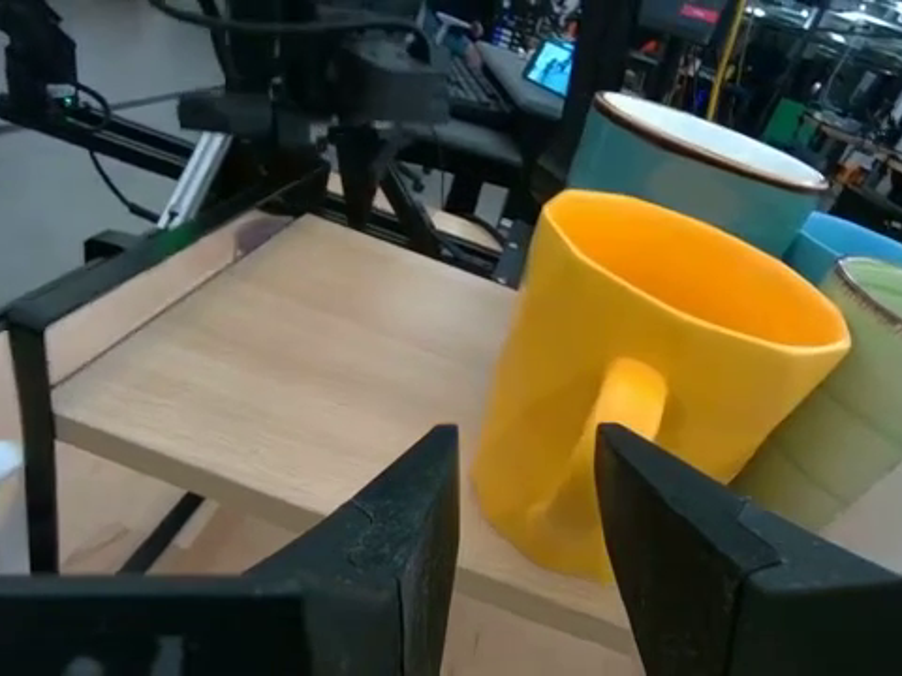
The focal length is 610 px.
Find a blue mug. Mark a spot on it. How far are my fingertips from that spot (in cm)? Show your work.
Where the fingertips would meet: pixel (534, 443), depth ~ 10.9 cm
Blue mug: pixel (658, 156), depth ~ 20.3 cm
Forward = object depth - fingertip depth = 20.3 - 10.9 = 9.4 cm
Right of the fingertips ~ 5.1 cm
Down from the fingertips ~ -8.0 cm
Total distance = sqrt(forward**2 + right**2 + down**2) = sqrt(9.4**2 + 5.1**2 + (-8.0)**2) = 13.4 cm
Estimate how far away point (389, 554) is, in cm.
6.1
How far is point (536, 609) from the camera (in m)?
0.183
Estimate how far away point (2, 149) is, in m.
2.318
